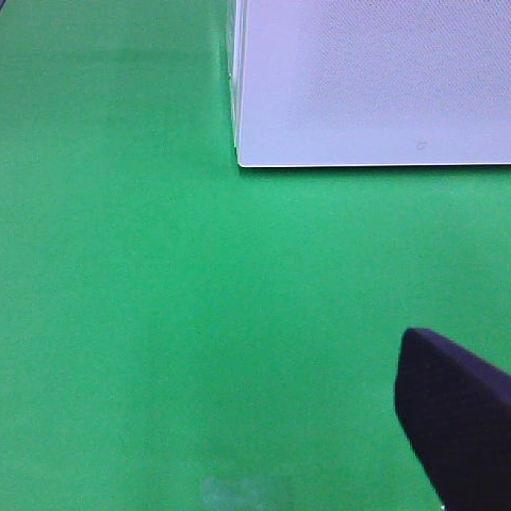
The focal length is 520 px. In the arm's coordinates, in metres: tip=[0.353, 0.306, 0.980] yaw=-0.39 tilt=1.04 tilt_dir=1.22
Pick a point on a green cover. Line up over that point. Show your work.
Green cover: pixel (118, 265)
Where the gripper would land: below the picture
Gap right in the picture ~ -0.079 m
Gap up in the picture ~ 0.223 m
Picture right, in the arm's axes = (cos(yaw), sin(yaw)) = (cos(-0.39), sin(-0.39)) = (0.925, -0.380)
Picture up, in the arm's axes = (-sin(yaw), cos(yaw)) = (0.380, 0.925)
Move = gap right * picture right + gap up * picture up = -0.079 * (0.925, -0.380) + 0.223 * (0.380, 0.925) = (0.012, 0.236) m
New position = tip + move = (0.353, 0.306) + (0.012, 0.236) = (0.365, 0.542) m
Distance to move = sqrt(0.012**2 + 0.236**2) = 0.236 m
Lined up before the move (within 0.02 m)? 0.236 >= 0.02, so no
